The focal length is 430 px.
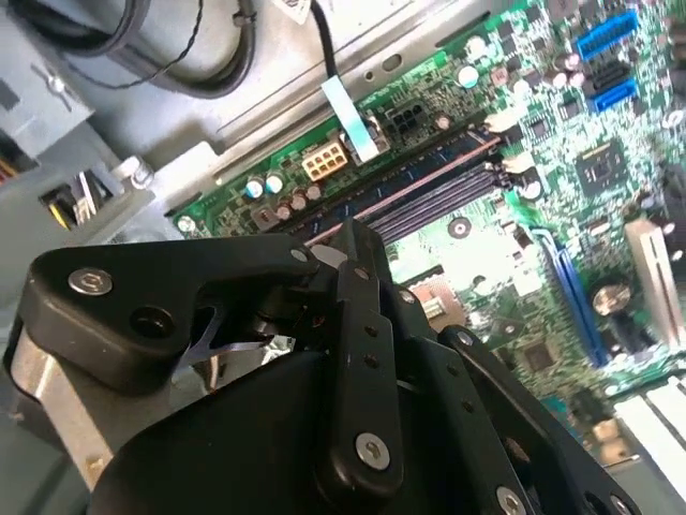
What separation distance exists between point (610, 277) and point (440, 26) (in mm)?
161

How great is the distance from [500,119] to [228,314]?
138 millimetres

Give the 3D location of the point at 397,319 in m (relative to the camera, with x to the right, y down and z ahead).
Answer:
(0.014, 0.016, 0.112)

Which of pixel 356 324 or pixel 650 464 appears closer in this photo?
pixel 356 324

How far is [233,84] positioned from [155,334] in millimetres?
152

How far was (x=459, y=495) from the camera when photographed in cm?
6.5

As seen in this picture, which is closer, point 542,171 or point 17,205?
point 17,205

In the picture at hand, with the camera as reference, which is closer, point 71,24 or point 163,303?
point 163,303

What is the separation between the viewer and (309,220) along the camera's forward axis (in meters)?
0.201

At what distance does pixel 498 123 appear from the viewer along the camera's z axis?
17.6 cm

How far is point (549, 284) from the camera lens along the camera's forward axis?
234 millimetres

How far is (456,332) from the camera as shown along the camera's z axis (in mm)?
116

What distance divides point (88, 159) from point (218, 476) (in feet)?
0.575

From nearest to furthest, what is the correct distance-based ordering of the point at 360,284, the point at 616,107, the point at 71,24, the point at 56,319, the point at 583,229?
1. the point at 56,319
2. the point at 360,284
3. the point at 71,24
4. the point at 616,107
5. the point at 583,229

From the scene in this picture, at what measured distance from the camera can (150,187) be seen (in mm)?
208

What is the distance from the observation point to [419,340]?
9.9 centimetres

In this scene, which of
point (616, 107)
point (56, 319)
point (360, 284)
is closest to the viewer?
point (56, 319)

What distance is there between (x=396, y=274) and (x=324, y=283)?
4.75 inches

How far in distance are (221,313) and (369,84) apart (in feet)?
0.452

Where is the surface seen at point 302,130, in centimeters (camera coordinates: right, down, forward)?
(-1.9, -6.0, 20.2)

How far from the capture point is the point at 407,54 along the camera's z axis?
0.188 meters

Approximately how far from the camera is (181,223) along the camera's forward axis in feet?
0.698

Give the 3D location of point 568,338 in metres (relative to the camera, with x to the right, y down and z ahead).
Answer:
(0.136, 0.049, 0.252)
